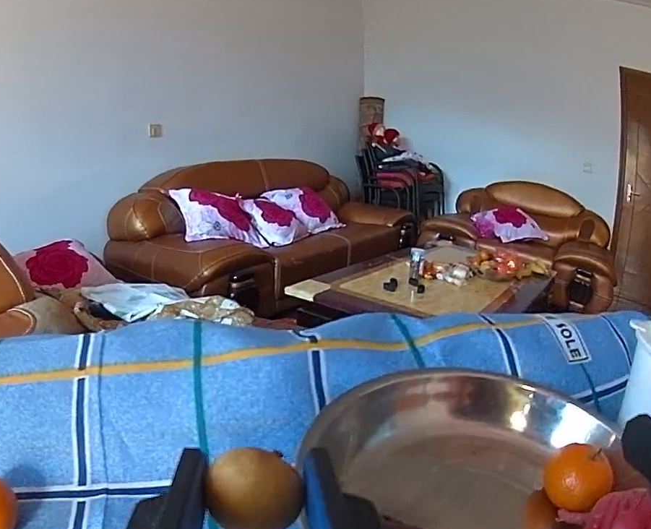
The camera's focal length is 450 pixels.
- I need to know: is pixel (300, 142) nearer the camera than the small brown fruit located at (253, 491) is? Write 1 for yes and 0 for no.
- 0
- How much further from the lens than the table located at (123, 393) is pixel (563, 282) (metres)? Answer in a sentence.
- Seen from the camera, pixel (563, 282) lies further off than the table located at (123, 393) by about 2.52 m.
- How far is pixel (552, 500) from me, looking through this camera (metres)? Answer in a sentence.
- In camera coordinates, pixel (552, 500) has a depth of 0.22 m.
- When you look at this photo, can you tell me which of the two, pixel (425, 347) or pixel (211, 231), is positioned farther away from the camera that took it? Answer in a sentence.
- Seen from the camera, of pixel (425, 347) and pixel (211, 231) the further one is pixel (211, 231).
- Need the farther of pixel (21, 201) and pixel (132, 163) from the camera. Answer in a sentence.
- Between pixel (132, 163) and pixel (21, 201), the one that lies farther from the camera is pixel (132, 163).
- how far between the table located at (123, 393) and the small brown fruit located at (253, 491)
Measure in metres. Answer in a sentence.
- distance from the table located at (123, 393) to the small brown fruit located at (253, 491) is roughly 0.19 m
